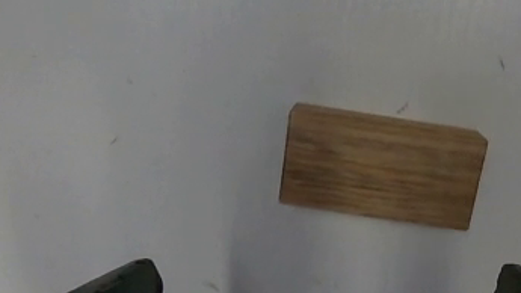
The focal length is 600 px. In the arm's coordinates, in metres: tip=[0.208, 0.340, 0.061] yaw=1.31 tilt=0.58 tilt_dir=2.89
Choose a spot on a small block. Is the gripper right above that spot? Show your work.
Small block: pixel (375, 166)
Going straight down, the gripper lands at: (332, 214)
Offset right in the picture ≈ 0.013 m
Offset up in the picture ≈ 0.020 m
Picture right, in the arm's axes = (cos(yaw), sin(yaw)) = (cos(1.31), sin(1.31)) = (0.258, 0.966)
Picture up, in the arm's axes = (-sin(yaw), cos(yaw)) = (-0.966, 0.258)
Move = offset right × picture right + offset up × picture up = 0.013 × (0.258, 0.966) + 0.020 × (-0.966, 0.258) = (-0.016, 0.018) m
Target = tip + move = (0.208, 0.340) + (-0.016, 0.018) = (0.192, 0.358) m
Length of the move = √((-0.016)² + 0.018²) = 0.024 m
Lined up (within 0.02 m)? 0.024 ≥ 0.02, so no
